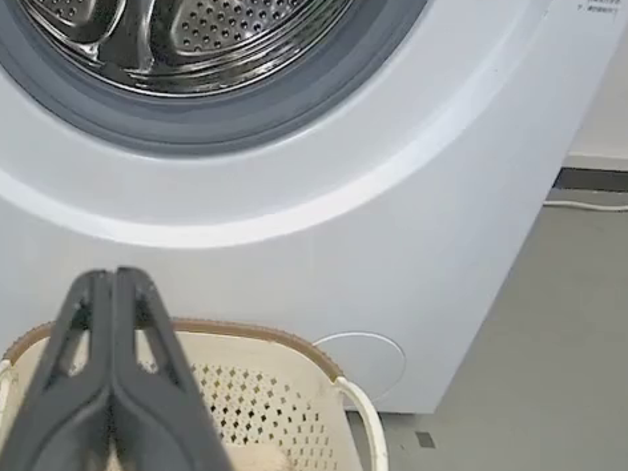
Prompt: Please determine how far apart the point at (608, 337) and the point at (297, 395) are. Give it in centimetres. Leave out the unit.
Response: 52.9

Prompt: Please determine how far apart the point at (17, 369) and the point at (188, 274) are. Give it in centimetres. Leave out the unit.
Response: 17.0

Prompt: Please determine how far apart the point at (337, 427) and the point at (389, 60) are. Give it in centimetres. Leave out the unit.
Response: 30.0

